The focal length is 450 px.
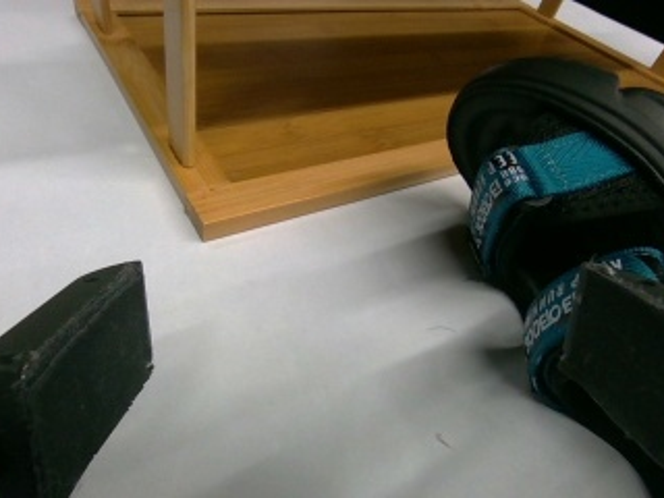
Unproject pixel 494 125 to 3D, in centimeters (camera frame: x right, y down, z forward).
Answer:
(6.1, -4.7, 17.2)

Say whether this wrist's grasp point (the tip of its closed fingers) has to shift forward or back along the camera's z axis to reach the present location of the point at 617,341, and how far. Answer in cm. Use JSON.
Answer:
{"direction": "back", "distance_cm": 3.5}

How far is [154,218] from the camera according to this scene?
0.598ft

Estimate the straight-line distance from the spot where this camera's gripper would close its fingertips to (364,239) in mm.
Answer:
88

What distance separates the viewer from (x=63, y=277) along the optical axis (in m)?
0.15

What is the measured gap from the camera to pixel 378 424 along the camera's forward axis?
143 millimetres

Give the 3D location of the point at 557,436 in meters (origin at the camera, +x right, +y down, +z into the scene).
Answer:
(0.076, 0.063, 0.153)

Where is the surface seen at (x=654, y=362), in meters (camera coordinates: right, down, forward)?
(0.051, 0.018, 0.072)

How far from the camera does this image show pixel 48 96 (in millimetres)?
227

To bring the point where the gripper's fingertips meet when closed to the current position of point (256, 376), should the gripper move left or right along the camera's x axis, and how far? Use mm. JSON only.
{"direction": "left", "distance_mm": 31}

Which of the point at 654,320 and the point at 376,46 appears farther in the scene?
the point at 376,46

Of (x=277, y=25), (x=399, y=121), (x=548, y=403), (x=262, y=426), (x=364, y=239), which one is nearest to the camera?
(x=262, y=426)

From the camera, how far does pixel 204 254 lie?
175 mm

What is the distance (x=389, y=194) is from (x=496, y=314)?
7.8 cm

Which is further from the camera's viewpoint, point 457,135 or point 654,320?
point 457,135

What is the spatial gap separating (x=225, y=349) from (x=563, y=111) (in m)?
0.14

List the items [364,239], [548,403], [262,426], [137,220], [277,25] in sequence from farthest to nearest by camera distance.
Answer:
[277,25]
[364,239]
[137,220]
[548,403]
[262,426]

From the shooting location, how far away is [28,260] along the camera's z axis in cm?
15.7

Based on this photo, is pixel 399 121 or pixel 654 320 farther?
pixel 399 121

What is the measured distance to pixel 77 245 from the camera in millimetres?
166

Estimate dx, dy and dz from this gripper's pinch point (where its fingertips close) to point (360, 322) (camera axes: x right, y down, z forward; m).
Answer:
(0.004, 0.020, 0.055)

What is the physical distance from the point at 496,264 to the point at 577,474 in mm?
74

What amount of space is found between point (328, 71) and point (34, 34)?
18.2 cm

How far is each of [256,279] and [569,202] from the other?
0.11 meters

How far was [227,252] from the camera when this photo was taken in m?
0.18

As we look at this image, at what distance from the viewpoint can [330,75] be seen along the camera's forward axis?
0.970 feet

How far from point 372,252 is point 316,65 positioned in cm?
16.6
